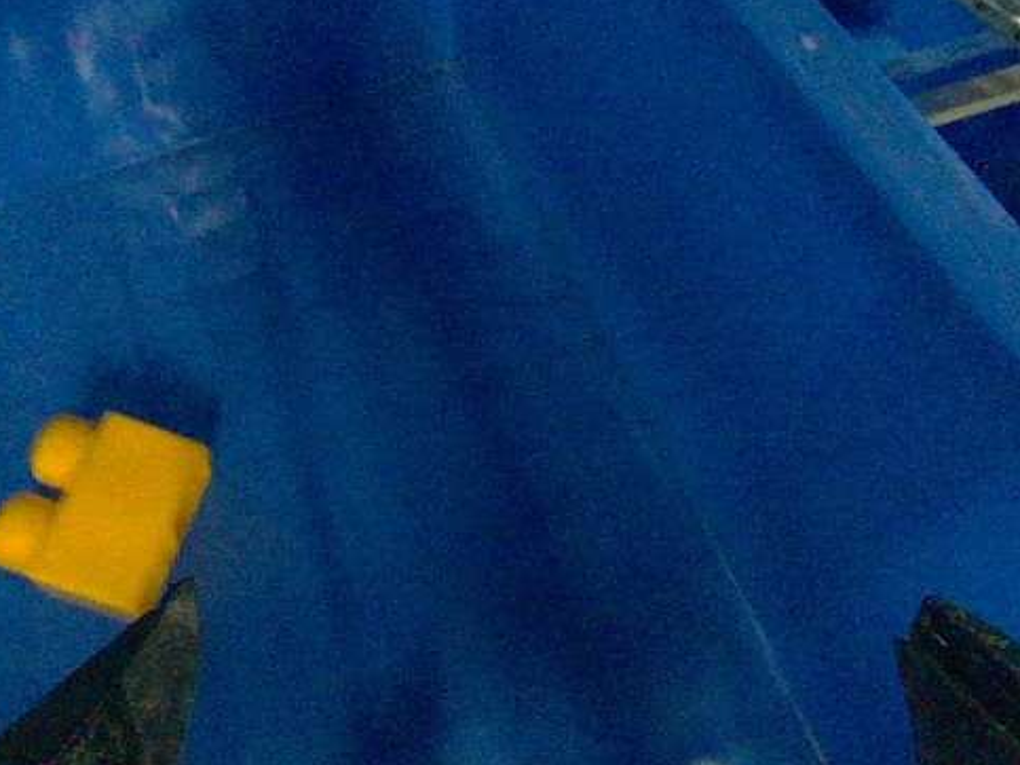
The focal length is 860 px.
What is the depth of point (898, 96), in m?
0.187
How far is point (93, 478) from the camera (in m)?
0.269
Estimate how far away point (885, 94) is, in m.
0.186
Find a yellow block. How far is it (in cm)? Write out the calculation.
Pixel: (102, 542)
Edge pixels: (59, 596), (134, 419)
Size in pixels = √((134 - 59)² + (596 - 419)²) = 192 px
True size ≈ 6.2 cm
Distance from the camera = focal length · true size / size in pixels = 860 · 6.2 / 192 = 27.8 cm
